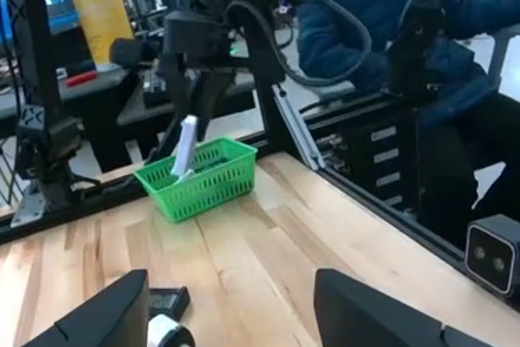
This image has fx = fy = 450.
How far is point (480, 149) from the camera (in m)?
1.25
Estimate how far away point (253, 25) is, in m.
0.45
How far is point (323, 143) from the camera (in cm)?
73.6
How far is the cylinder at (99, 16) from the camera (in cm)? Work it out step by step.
Actual span ≈ 9.8 cm
Endpoints: (81, 22), (124, 9)
Apparent span = √((124 − 81)² + (22 − 9)²) = 45 px
Distance = focal length × actual span / apparent span = 450 × 9.8 / 45 = 98.0 cm
